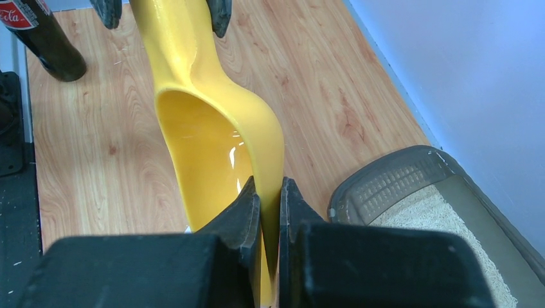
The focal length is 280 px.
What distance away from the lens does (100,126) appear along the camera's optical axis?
1.595 feet

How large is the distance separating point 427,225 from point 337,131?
9.25 inches

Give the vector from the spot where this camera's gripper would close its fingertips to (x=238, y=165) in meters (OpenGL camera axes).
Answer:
(-0.012, 0.011, -0.005)

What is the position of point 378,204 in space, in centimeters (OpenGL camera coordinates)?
(16.9, -8.1, -42.6)

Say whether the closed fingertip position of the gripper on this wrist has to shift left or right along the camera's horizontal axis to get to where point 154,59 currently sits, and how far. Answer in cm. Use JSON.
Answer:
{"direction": "left", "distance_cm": 3.9}

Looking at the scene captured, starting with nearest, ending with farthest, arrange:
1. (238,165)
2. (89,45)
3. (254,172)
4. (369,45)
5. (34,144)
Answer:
(254,172) < (238,165) < (34,144) < (89,45) < (369,45)

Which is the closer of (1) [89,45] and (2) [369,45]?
(1) [89,45]

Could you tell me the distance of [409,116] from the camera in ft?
1.937

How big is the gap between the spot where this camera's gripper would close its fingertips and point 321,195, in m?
0.363

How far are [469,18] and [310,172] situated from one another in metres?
0.375

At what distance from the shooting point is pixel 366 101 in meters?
0.591

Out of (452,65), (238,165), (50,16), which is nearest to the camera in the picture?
(238,165)

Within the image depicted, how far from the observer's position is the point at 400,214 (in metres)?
0.490

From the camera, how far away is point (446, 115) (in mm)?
553

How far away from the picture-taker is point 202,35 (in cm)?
10.6

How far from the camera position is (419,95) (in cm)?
60.1

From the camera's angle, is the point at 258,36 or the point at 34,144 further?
the point at 258,36

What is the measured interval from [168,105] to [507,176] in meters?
0.583

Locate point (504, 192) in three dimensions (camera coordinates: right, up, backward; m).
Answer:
(0.420, -0.071, -0.488)

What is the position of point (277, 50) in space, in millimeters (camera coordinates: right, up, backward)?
(18, 227, -612)

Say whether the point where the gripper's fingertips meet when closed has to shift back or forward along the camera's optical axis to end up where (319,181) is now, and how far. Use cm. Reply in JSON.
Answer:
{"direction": "forward", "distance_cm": 35.4}

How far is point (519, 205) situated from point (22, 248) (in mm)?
793

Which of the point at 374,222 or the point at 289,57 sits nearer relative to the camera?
the point at 374,222

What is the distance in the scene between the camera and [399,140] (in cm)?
56.3

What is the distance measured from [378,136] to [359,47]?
0.234 m

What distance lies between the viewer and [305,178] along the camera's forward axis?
0.503 metres

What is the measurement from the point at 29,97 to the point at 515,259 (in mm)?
873
